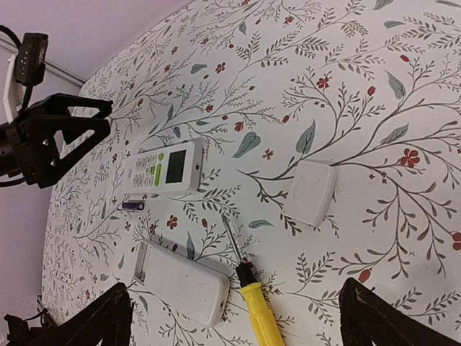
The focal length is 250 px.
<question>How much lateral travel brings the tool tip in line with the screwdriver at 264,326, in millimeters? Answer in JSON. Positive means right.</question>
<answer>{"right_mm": 24}</answer>
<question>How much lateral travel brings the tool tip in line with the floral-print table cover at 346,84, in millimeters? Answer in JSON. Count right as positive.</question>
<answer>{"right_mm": 103}</answer>
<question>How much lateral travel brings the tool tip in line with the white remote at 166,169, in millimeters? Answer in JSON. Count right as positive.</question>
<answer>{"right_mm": -76}</answer>
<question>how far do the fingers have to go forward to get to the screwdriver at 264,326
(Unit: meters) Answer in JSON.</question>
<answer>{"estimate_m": 0.036}</answer>
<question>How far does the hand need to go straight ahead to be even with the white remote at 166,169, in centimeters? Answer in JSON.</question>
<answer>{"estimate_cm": 18.9}</answer>
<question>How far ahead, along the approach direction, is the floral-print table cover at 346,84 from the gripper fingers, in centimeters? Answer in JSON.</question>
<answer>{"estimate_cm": 14.9}</answer>
